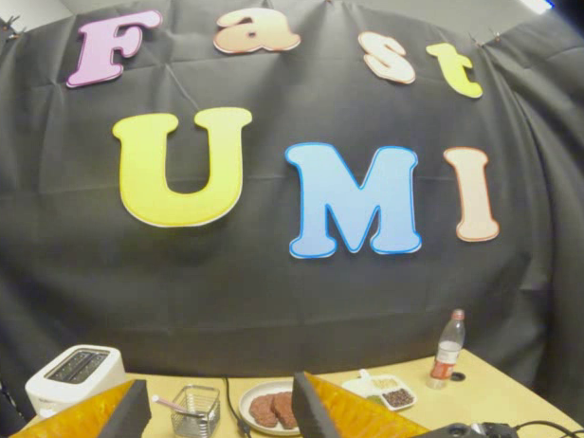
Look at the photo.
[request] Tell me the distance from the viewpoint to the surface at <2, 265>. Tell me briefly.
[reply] Its depth is about 56.8cm.
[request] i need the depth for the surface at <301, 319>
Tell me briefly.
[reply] 75.8cm.
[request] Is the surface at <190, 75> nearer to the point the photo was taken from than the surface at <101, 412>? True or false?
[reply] False
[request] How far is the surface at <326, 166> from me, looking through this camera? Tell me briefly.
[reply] Approximately 75.2cm.
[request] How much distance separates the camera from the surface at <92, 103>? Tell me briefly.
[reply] That's 65.5cm.
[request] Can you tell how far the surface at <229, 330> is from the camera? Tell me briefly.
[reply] The depth is 72.2cm.
